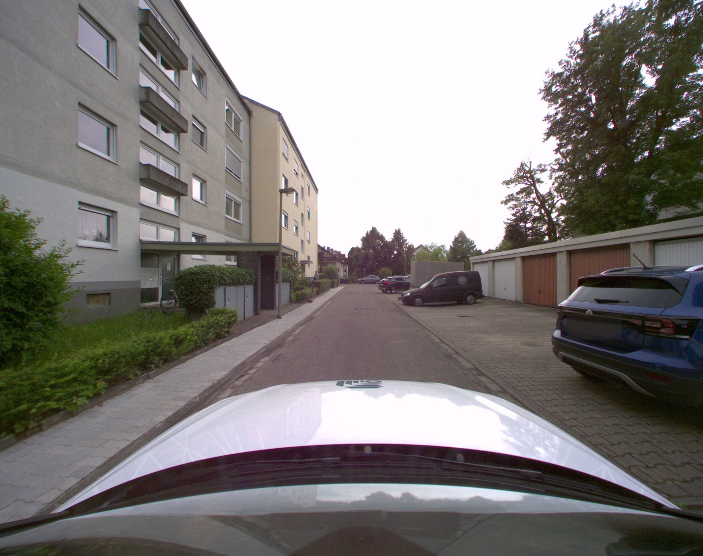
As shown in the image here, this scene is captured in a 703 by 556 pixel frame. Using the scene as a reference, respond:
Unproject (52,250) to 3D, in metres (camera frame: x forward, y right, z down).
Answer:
(3.96, -4.20, -0.38)

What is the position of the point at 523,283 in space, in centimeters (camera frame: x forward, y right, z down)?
(1350, 838, 25)

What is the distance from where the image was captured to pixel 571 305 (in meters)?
3.68

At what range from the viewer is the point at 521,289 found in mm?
13507

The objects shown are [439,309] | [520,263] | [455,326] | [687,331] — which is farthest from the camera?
[520,263]

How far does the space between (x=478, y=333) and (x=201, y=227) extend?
13358 millimetres

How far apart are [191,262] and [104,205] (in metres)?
4.70

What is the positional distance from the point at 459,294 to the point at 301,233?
18410mm

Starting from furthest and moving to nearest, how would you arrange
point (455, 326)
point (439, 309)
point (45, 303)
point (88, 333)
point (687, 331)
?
point (439, 309)
point (455, 326)
point (88, 333)
point (45, 303)
point (687, 331)

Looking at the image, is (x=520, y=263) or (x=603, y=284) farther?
(x=520, y=263)

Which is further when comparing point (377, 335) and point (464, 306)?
point (464, 306)

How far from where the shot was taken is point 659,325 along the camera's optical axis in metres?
2.60

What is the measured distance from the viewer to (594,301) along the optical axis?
329cm

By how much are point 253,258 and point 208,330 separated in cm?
479

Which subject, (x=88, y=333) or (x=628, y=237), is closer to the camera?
(x=88, y=333)

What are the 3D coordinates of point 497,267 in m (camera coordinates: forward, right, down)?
(16.22, 8.51, -0.62)

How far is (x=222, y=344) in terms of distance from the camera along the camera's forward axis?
587 cm

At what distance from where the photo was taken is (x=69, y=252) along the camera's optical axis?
439 cm

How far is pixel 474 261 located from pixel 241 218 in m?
16.1

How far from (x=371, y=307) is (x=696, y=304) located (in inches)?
429

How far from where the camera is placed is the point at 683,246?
22.3 ft

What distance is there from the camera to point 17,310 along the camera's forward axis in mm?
3534

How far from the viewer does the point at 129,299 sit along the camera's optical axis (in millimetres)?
9658
